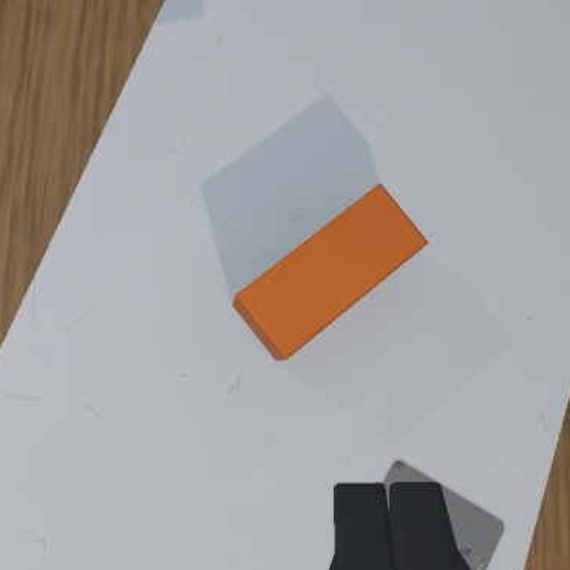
Question: Find the depth of the point at [468, 550]. No need to be exact.
Answer: 27 cm

Question: Which is farther from the spot the photo was taken from, the point at [425, 10] or the block at [328, 274]?
Answer: the point at [425, 10]

Question: Guess how far the point at [522, 464] is from the lens. No need to be exact.
Answer: 28 cm

Question: What depth would a depth sensor at the camera report for the point at [436, 70]? No need to be exact.
Answer: 30 cm

Question: How far is the point at [473, 258] from where the picture was taken? No need to be exact.
Answer: 29 cm

Question: What's the depth of the point at [300, 555] in this frame? No need to be exact.
Answer: 27 cm

Question: Please report the distance between the lens and the point at [0, 433]. No need to be exact.
Answer: 26 cm

Question: How far do you reckon the block at [328, 274] is from the point at [436, 70]? No need to be exact.
Answer: 13 cm

